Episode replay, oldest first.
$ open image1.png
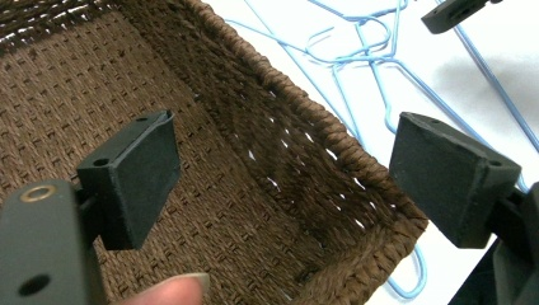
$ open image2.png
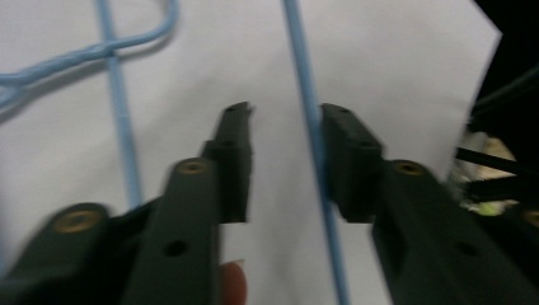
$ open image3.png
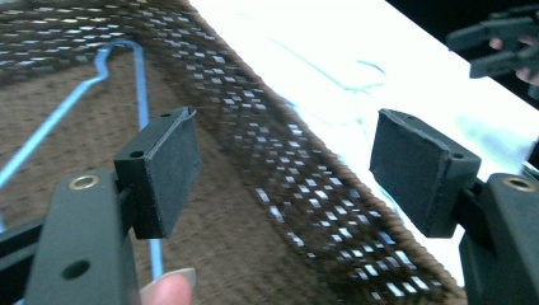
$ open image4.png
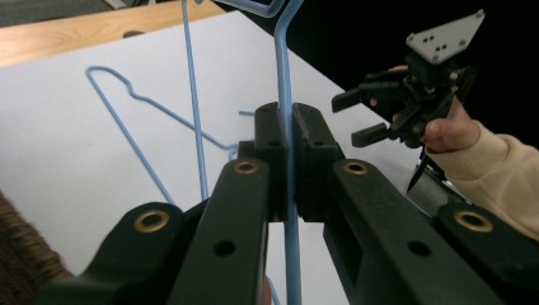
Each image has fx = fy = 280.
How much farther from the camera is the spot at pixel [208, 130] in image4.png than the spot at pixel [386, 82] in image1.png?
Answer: 9.0 centimetres
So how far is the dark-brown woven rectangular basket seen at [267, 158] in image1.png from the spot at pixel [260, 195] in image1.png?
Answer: approximately 3.9 centimetres
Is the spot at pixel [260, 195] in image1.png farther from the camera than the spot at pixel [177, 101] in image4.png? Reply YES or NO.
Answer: NO
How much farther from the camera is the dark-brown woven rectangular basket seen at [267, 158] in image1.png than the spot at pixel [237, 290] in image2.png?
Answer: 8.5 centimetres
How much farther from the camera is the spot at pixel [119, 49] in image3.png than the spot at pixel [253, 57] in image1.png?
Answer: 18.6 centimetres
